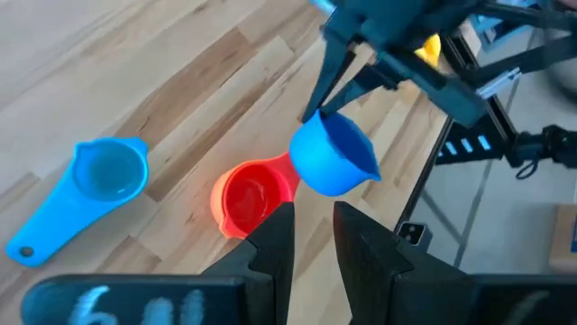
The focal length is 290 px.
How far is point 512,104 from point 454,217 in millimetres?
1373

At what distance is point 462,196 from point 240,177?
2.451 m

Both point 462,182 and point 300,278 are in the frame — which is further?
point 462,182

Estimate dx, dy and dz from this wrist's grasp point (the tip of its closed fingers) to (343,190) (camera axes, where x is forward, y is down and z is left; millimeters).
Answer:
(138, 3, -34)

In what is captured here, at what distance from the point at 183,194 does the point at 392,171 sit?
0.359m

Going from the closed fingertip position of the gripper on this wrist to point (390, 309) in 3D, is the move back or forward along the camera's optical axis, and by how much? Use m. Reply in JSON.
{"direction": "back", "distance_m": 0.049}

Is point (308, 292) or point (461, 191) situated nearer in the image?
point (308, 292)

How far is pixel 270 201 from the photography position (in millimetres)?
342

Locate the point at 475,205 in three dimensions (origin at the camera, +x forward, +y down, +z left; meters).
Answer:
(2.398, 0.335, -1.532)

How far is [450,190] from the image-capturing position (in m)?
2.220

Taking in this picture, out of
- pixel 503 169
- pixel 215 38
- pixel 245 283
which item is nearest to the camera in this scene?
pixel 245 283

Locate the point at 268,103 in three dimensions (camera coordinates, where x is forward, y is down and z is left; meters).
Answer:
(0.398, -0.084, 0.030)

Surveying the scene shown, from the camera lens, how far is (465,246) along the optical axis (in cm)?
223.9

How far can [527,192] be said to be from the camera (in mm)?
2937

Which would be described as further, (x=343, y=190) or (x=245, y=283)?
(x=343, y=190)

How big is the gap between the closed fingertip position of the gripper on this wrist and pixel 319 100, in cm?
15.4

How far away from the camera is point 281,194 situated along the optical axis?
323 millimetres

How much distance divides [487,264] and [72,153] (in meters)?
2.895

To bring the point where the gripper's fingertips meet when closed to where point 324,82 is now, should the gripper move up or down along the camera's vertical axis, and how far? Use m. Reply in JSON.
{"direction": "up", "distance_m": 0.086}

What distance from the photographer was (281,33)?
0.424 m

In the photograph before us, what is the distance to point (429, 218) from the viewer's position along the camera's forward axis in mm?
2038

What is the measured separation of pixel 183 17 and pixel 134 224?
0.245 m

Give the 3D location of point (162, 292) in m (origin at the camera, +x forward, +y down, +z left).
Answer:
(0.035, 0.015, 0.016)

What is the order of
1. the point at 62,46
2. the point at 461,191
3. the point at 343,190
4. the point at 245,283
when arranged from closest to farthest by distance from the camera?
the point at 245,283 → the point at 343,190 → the point at 62,46 → the point at 461,191

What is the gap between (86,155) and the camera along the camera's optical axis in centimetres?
26.2

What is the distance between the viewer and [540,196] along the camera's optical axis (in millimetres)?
3083

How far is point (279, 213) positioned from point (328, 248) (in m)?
0.353
